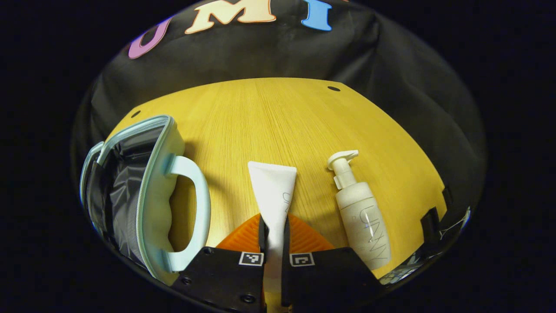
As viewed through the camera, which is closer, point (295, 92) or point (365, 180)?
point (365, 180)

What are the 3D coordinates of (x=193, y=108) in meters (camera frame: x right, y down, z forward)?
(-0.226, -0.155, 0.304)

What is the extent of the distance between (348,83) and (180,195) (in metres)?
0.76

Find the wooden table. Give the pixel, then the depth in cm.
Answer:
[282, 121], 27.0 cm

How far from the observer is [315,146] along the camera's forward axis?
0.23 metres

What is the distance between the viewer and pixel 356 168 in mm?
204

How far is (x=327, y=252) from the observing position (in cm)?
6.3

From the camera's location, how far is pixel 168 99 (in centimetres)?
36.5

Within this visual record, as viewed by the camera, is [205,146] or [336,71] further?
[336,71]

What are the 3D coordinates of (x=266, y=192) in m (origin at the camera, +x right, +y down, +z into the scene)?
(-0.012, 0.040, 0.144)

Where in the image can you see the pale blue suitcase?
(147, 191)

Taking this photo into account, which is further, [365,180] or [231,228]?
[365,180]

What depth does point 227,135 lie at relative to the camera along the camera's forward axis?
9.27 inches

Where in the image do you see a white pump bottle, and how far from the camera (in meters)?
(362, 213), 0.122 meters

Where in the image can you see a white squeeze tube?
(274, 191)

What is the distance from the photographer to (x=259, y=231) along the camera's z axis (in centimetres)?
10.1

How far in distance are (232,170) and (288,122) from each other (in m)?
0.15

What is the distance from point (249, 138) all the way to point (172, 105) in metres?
0.35

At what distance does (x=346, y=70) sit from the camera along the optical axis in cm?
46.3

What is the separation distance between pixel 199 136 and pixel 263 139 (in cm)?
12.5

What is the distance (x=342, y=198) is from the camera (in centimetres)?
14.6
